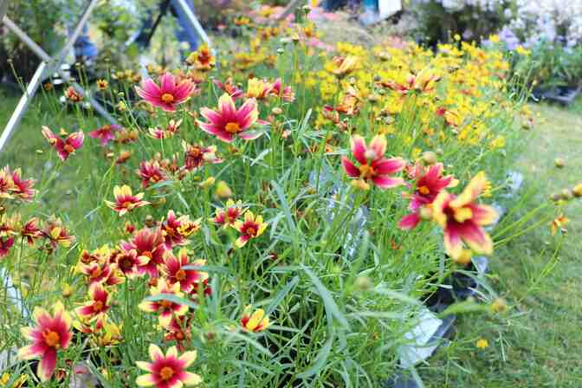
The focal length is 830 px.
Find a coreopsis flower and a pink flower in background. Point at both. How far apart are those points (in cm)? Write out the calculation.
Coreopsis flower: pixel (464, 218), depth ≈ 48.6 cm
Pink flower in background: pixel (373, 163), depth ≈ 56.4 cm
Gap across the image ≈ 5.6 cm
Depth gap = 56.4 - 48.6 = 7.8 cm
Distance = sqrt(gap across the image^2 + depth gap^2) = sqrt(5.6^2 + 7.8^2) = 9.6 cm
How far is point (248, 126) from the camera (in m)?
0.635
